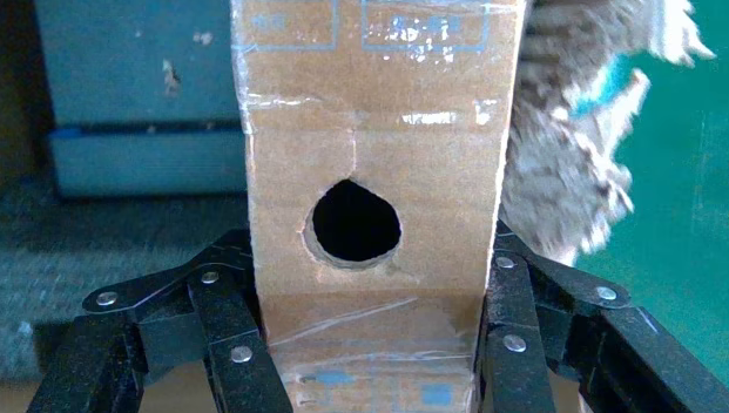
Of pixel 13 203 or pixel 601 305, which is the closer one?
pixel 601 305

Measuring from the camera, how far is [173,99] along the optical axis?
317mm

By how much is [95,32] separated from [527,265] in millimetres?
291

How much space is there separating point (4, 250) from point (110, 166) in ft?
0.26

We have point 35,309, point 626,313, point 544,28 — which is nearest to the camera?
point 626,313

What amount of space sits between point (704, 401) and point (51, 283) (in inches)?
11.48

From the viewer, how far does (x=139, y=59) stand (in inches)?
12.02

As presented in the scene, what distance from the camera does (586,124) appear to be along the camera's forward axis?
0.588 feet

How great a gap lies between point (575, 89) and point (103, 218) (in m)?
0.27

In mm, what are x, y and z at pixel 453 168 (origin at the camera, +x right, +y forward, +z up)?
(17, 100, 7)

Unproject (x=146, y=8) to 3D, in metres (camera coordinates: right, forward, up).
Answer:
(-0.130, 0.295, 0.118)

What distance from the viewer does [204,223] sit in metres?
0.31

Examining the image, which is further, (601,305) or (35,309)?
(35,309)

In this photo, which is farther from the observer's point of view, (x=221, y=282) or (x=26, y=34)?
(x=26, y=34)

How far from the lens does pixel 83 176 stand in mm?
317

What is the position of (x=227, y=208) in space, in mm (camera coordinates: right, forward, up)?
(-88, 326, -1)

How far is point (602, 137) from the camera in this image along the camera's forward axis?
0.18 m

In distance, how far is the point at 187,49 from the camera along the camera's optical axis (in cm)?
30.7

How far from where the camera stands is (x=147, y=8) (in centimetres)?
29.6

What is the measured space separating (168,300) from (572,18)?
0.439 feet

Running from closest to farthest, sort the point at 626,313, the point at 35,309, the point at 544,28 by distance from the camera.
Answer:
the point at 626,313
the point at 544,28
the point at 35,309

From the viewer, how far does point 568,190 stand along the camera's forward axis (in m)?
0.18

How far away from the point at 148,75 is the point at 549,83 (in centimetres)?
24.5
